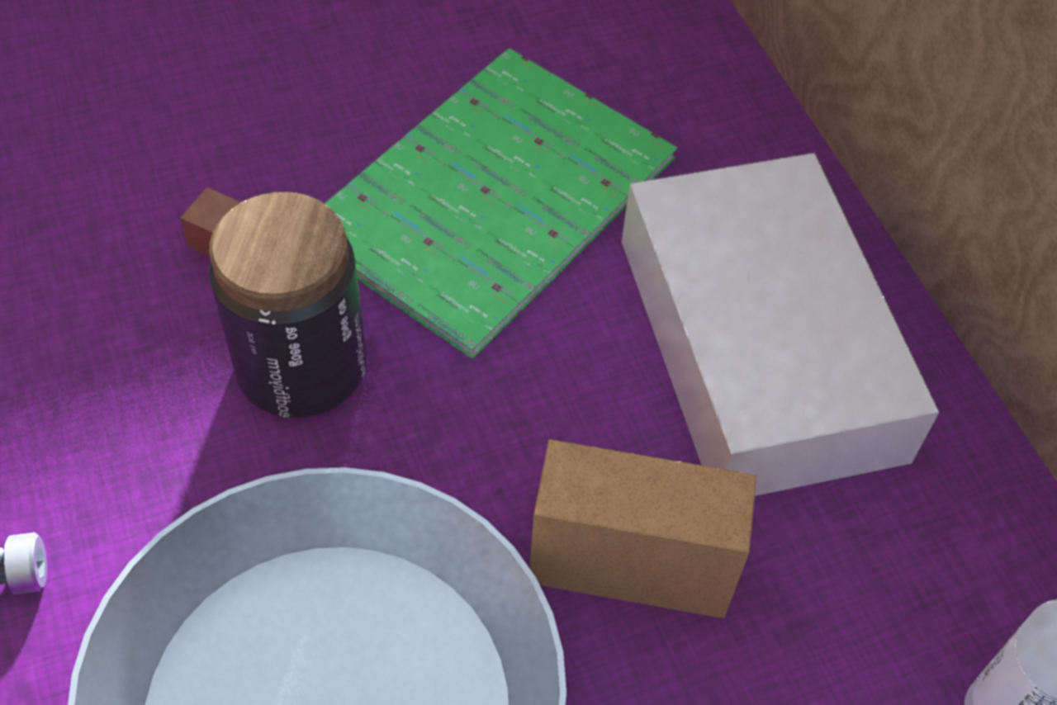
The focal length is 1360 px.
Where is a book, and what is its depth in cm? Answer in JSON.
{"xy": [492, 198], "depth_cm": 88.3}
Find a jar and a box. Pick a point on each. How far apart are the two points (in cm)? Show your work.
Jar: at (289, 304), depth ≈ 70.5 cm
Box: at (641, 528), depth ≈ 67.2 cm
Gap in the image plane ≈ 21.2 cm
Depth gap = 70.5 - 67.2 = 3.3 cm
Straight-line distance = √(gap in the image plane² + depth gap²) = √(21.2² + 3.3²) = 21.5 cm
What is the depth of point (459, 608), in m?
0.729
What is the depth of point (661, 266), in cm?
79.6
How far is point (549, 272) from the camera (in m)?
0.850
